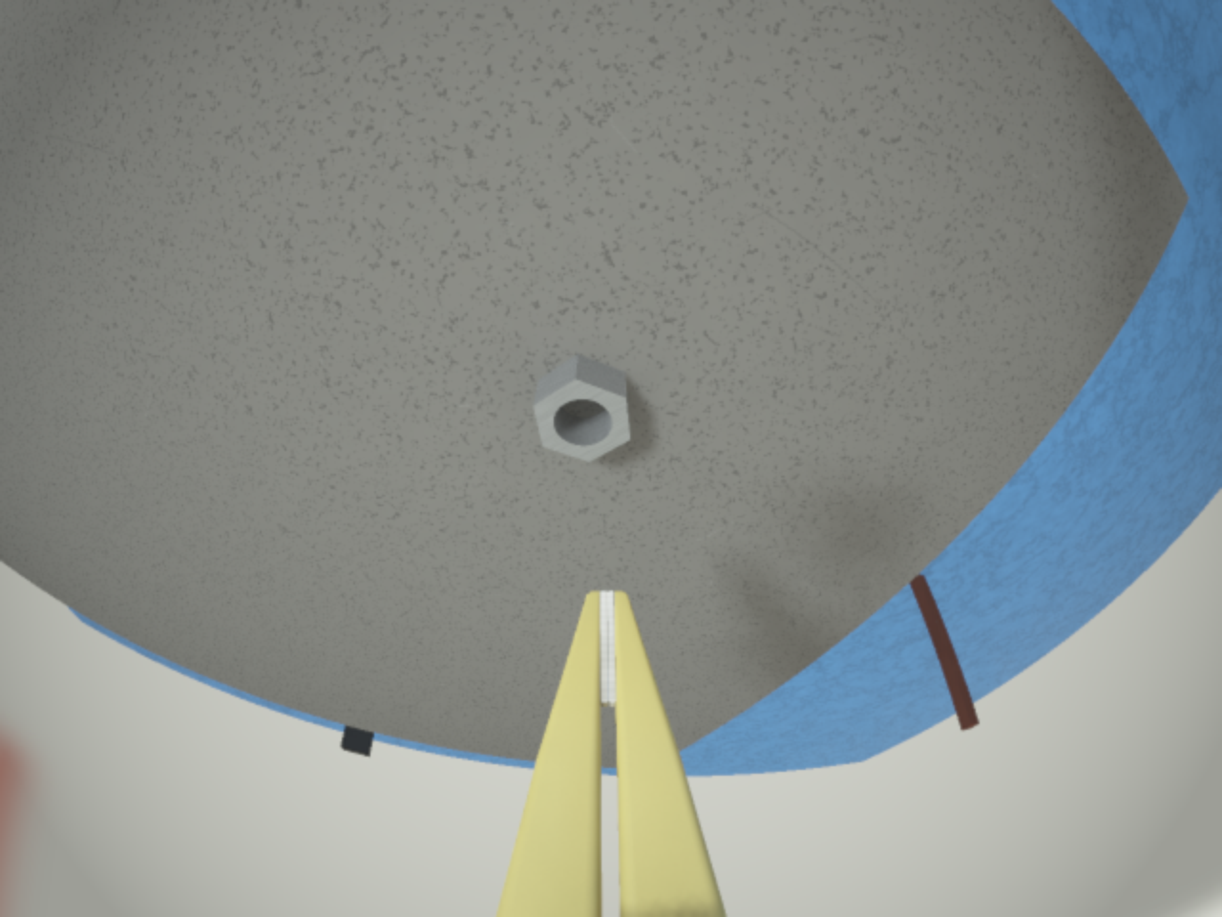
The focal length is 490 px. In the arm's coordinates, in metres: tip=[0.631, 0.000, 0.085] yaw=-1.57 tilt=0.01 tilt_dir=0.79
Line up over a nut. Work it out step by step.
Nut: at (583, 428)
Going straight down, the gripper lands at: (607, 384)
Gap right in the image ≈ -0.011 m
Gap up in the image ≈ -0.018 m
Image right, in the arm's axes = (cos(yaw), sin(yaw)) = (cos(-1.57), sin(-1.57)) = (0.001, -1.000)
Image up, in the arm's axes = (-sin(yaw), cos(yaw)) = (1.000, 0.001)
Move = gap right * image right + gap up * image up = -0.011 * (0.001, -1.000) + (-0.018) * (1.000, 0.001) = (-0.018, 0.011) m
Goal = tip + move = (0.631, 0.000) + (-0.018, 0.011) = (0.613, 0.011) m
Length of the move = sqrt((-0.018)^2 + 0.011^2) = 0.021 m
Already lined up (within 0.02 m)? 0.021 >= 0.02, so no
